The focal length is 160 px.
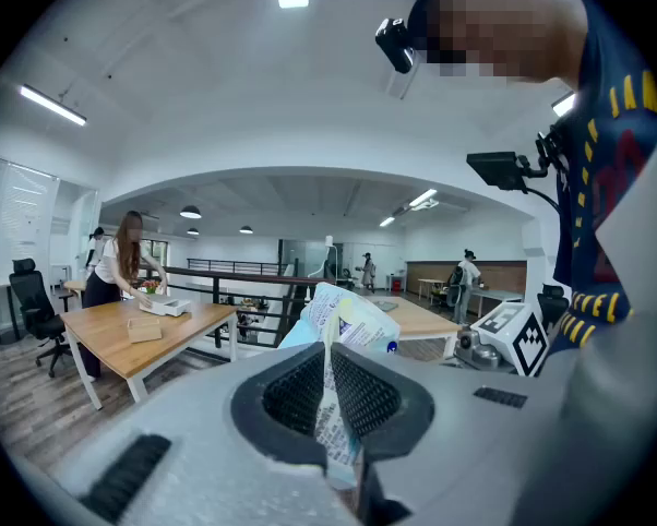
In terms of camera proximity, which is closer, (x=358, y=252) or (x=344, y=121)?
(x=344, y=121)

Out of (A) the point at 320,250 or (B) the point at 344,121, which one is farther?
(A) the point at 320,250

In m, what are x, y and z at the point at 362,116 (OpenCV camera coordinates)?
(0.389, -1.633, 1.452)

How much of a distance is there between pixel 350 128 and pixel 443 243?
472.8 centimetres

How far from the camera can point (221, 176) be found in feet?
5.377

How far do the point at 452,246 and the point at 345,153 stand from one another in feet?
14.854

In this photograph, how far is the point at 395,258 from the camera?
6.250 meters

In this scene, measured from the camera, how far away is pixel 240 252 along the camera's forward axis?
606.6 cm

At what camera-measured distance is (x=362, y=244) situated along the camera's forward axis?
6.210 metres

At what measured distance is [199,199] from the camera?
16.588 ft

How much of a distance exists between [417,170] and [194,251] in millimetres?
8238

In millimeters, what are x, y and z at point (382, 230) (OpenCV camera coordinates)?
(2101, -1254, 6179)

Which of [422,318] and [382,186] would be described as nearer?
[422,318]

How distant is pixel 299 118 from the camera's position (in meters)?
1.467

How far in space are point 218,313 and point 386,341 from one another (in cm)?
128.1

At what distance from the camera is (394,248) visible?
6.216 metres

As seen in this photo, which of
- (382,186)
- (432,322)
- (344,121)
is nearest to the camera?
(432,322)

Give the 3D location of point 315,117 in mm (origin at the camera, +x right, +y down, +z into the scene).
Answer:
(-131, -1615, 1464)

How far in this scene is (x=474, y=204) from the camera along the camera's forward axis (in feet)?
11.125

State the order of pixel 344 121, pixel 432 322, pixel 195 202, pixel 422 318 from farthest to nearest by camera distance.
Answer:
1. pixel 195 202
2. pixel 344 121
3. pixel 422 318
4. pixel 432 322

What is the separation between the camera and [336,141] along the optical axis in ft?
4.913

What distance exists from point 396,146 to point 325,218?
471.4cm

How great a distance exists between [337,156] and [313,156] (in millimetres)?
246
